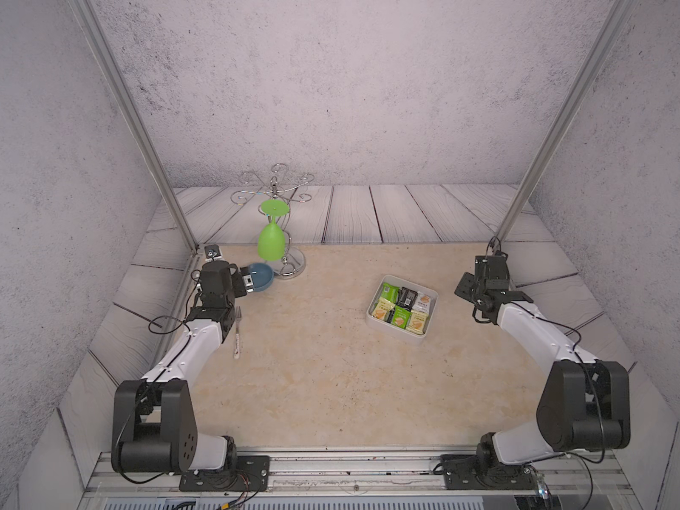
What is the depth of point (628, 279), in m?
0.729
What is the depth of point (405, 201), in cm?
112.9
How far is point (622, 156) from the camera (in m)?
0.740
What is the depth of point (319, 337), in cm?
98.3
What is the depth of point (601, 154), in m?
0.798
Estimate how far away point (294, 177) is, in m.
1.059
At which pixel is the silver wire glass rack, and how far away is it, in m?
(290, 266), 1.195 m
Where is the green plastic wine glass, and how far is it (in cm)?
(270, 244), 91.6 cm
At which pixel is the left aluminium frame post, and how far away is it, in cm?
(158, 168), 99.9 cm
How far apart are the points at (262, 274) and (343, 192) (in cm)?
39.7
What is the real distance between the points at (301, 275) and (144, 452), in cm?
76.9
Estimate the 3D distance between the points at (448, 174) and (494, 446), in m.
0.780
